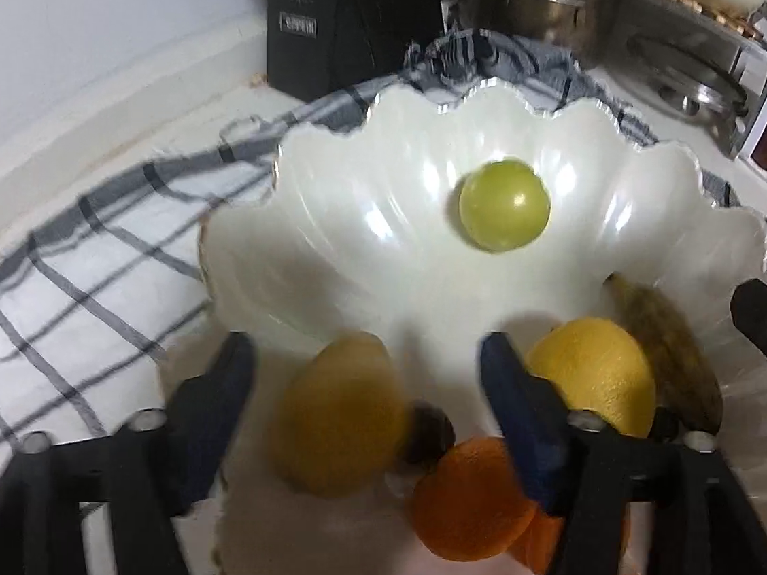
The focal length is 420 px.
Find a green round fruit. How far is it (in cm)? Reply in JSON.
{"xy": [501, 200], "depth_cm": 19.8}
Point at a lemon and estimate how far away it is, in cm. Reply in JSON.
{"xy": [592, 359], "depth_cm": 12.6}
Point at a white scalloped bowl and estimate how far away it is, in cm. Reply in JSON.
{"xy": [354, 240], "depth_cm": 21.0}
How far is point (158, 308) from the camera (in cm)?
20.7
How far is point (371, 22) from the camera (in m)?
0.30
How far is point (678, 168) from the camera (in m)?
0.19
